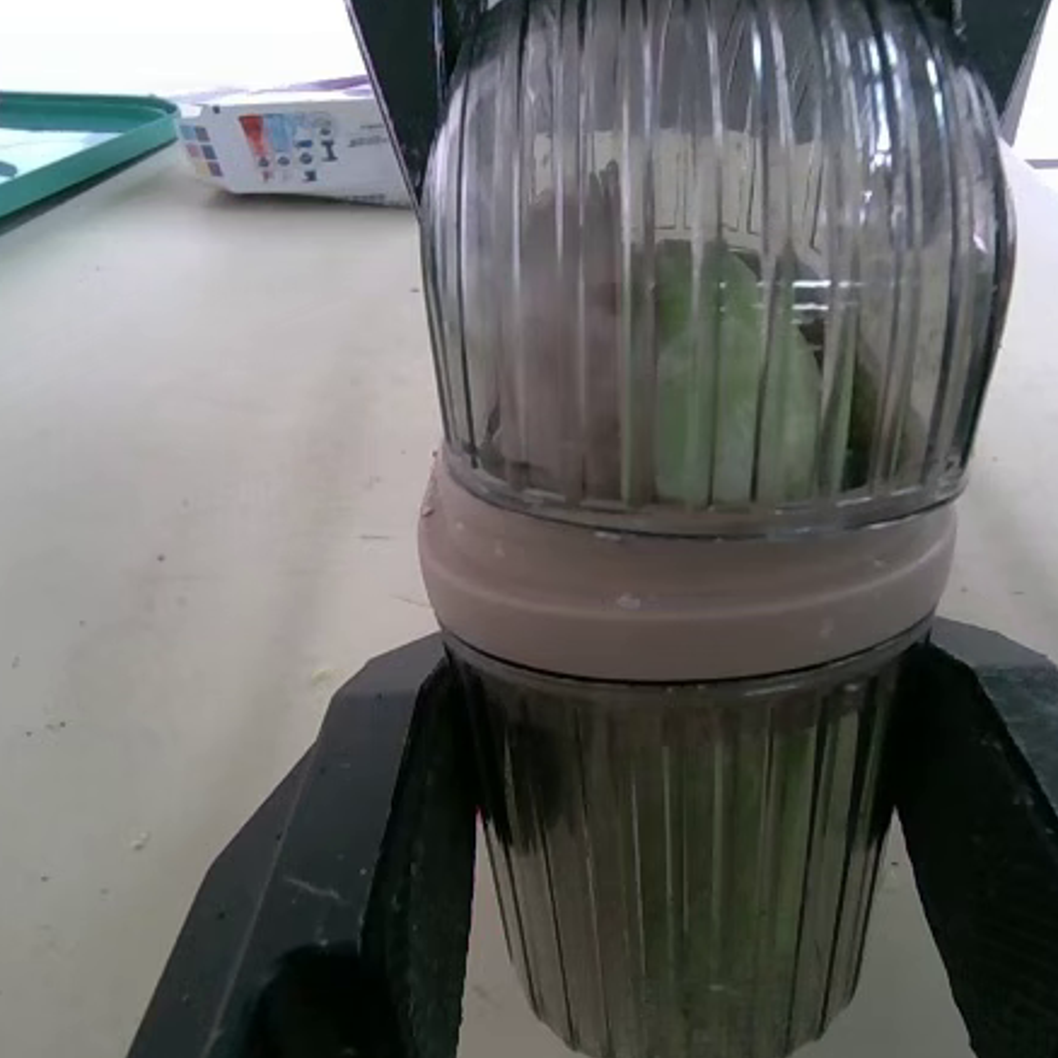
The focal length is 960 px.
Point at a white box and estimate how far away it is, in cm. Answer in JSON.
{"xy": [305, 143], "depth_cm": 38.5}
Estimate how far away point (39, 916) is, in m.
0.131
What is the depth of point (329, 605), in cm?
18.5
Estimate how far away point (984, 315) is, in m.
0.066
